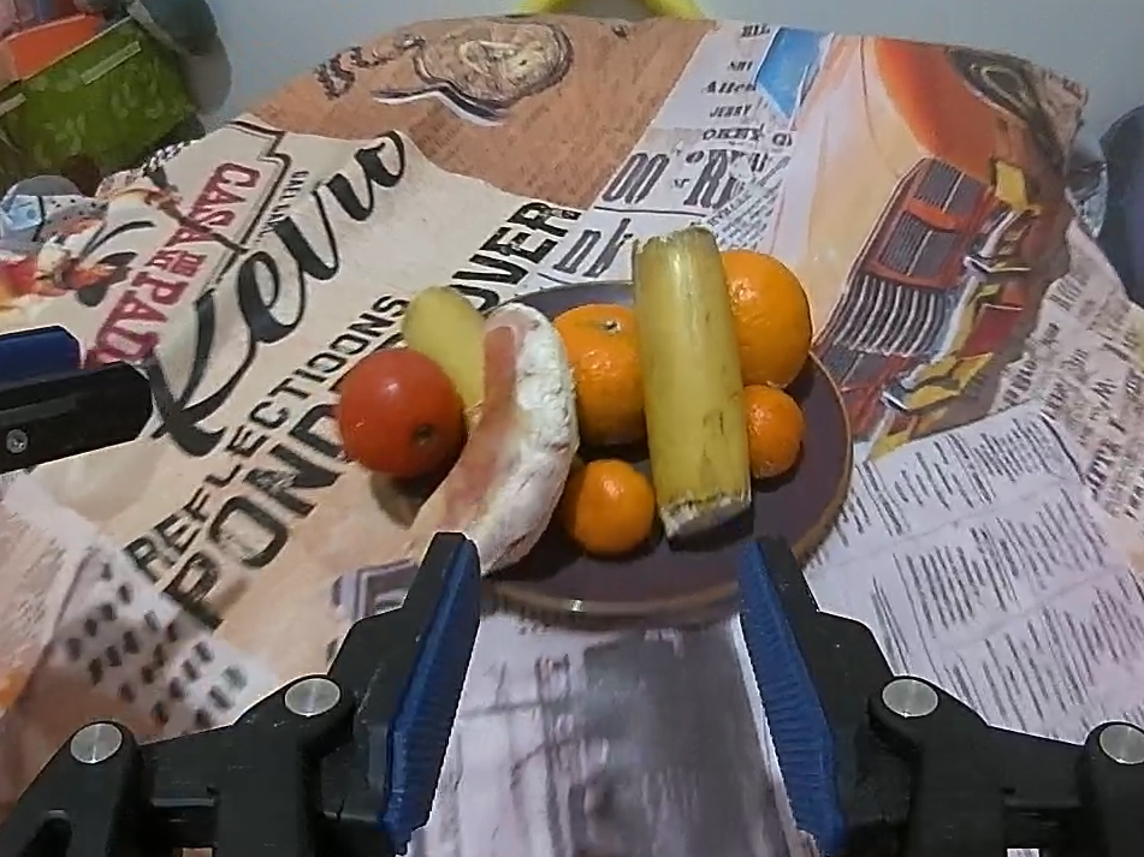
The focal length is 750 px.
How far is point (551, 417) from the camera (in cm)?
24.9
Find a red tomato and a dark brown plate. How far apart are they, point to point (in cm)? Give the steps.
Red tomato: pixel (401, 412), depth: about 26.5 cm
Dark brown plate: pixel (669, 581), depth: about 25.7 cm
Gap in the image plane: about 11.4 cm
Depth gap = 26.5 - 25.7 = 0.8 cm
Straight-line distance = sqrt(gap in the image plane^2 + depth gap^2) = sqrt(11.4^2 + 0.8^2) = 11.4 cm
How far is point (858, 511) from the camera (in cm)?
28.3
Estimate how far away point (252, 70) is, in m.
1.46
